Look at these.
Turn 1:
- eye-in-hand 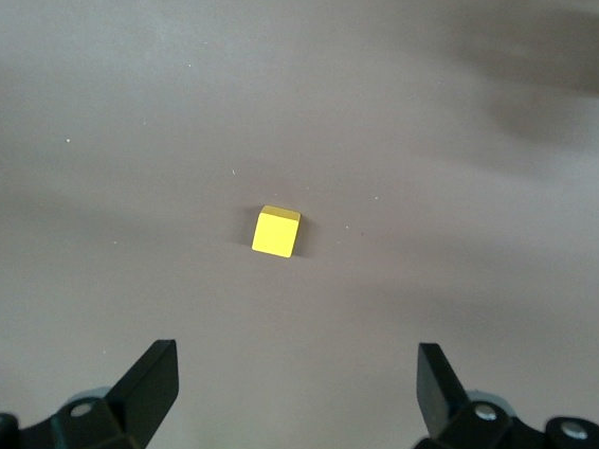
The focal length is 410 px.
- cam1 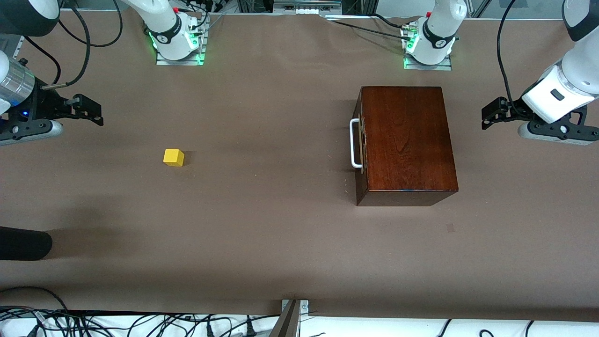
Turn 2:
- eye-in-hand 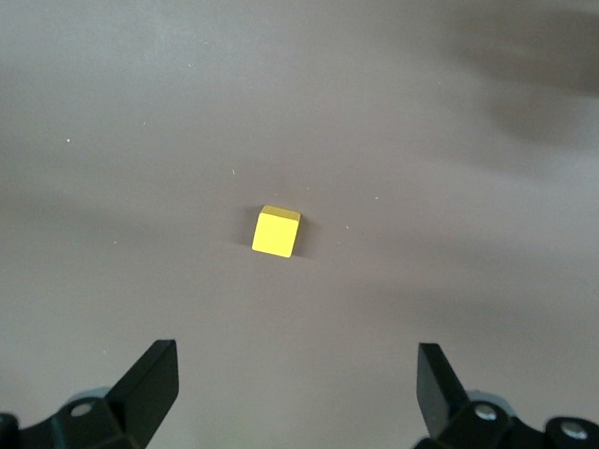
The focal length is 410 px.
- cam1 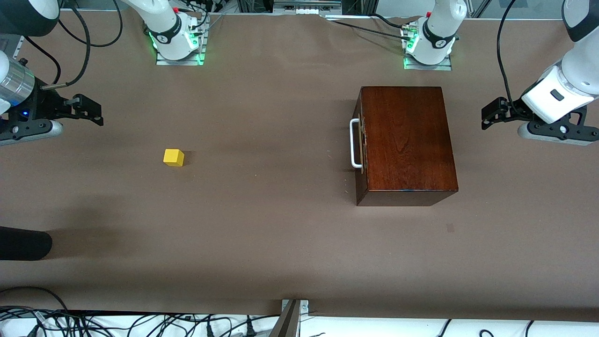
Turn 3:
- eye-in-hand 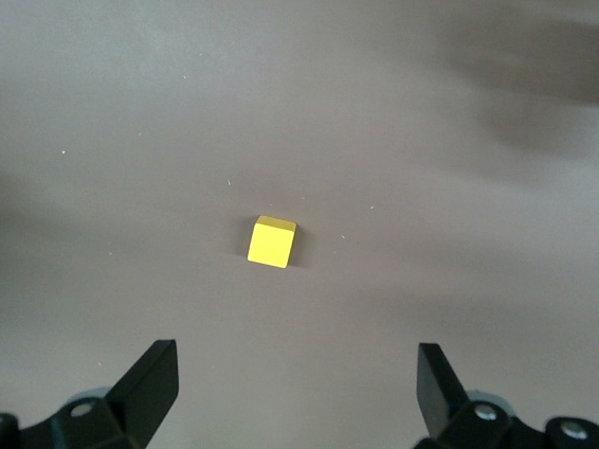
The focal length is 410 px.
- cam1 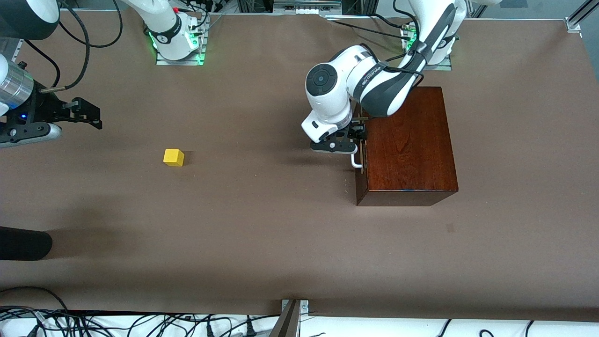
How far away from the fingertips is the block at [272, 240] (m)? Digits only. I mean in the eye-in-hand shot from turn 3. 0.35
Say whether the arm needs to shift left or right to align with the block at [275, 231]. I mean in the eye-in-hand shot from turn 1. left
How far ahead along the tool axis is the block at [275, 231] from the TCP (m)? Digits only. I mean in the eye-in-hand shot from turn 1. 0.34
